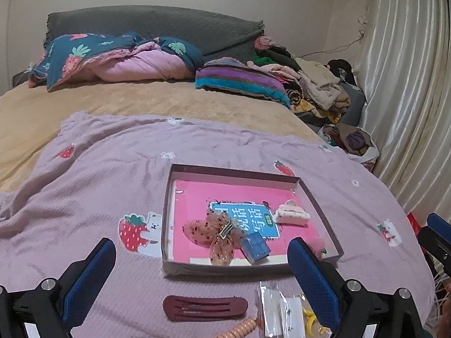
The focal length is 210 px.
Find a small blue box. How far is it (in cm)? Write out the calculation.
Position in the image: (254, 247)
Opposite edges: (243, 253), (265, 240)
Size in pixels = sqrt((265 - 243)**2 + (253 - 240)**2) = 26 px
Real size ~ 3.9 cm
Depth = focal length * real size / size in pixels = 210 * 3.9 / 26 = 31.5 cm
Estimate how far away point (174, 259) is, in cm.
29.5
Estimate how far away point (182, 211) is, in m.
0.377
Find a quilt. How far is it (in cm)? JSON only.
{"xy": [118, 56], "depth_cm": 98.3}
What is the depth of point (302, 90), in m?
1.537
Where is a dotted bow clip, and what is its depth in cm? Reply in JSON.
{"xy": [212, 233], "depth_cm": 31.2}
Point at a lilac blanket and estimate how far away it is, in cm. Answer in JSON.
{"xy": [80, 176], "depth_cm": 36.6}
